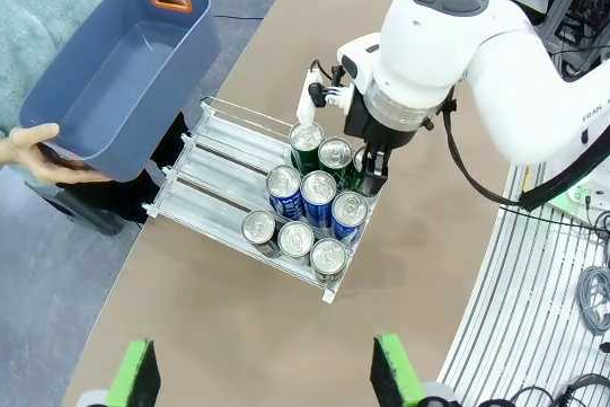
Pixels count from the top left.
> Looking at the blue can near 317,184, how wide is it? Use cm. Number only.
4.1
